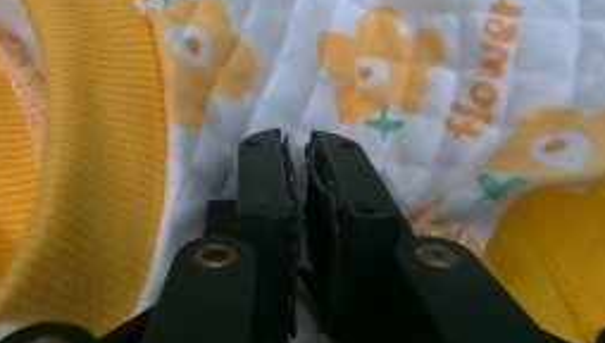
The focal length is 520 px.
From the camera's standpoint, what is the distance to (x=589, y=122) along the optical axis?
0.294ft

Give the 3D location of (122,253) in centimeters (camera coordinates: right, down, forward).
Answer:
(-2.8, 1.3, 7.9)

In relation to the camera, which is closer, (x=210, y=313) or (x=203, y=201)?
(x=210, y=313)

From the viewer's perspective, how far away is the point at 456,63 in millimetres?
96

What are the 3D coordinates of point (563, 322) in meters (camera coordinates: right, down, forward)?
(0.042, 0.024, 0.090)

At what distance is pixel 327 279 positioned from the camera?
0.249 feet

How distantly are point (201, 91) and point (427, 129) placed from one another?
0.130 ft

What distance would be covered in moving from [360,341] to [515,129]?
4.5 centimetres

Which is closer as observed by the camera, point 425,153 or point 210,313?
point 210,313

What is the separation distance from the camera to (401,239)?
73mm

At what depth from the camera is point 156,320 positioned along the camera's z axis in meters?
0.056

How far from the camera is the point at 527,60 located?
0.093 meters

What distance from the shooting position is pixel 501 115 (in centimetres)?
9.3

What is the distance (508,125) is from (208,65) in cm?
5.2

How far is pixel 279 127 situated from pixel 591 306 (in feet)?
0.195

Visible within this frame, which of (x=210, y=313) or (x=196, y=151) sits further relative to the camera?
(x=196, y=151)

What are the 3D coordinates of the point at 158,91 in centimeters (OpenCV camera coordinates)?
(-2.3, -1.3, 8.0)

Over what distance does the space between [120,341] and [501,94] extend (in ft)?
0.240

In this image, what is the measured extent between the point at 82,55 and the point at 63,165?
0.017 m

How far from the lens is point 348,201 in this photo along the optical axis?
7.3 cm

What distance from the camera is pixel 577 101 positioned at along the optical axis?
0.091m
